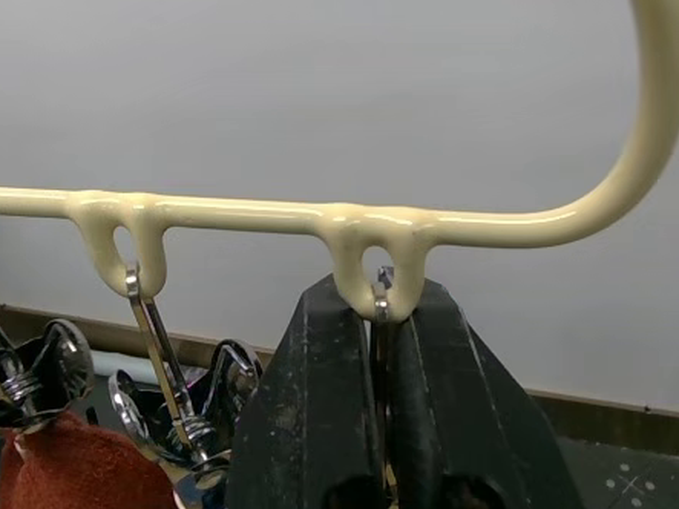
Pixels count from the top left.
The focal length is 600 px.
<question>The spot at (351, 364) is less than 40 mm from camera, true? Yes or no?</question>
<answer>No</answer>
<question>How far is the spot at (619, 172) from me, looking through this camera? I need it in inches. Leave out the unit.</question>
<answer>2.8</answer>
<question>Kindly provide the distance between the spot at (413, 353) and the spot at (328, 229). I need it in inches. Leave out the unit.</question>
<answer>0.8</answer>
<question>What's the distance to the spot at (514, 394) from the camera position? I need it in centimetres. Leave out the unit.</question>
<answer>7.1</answer>
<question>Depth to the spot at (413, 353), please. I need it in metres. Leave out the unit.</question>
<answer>0.075</answer>
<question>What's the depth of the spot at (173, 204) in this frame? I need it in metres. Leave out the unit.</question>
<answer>0.086</answer>
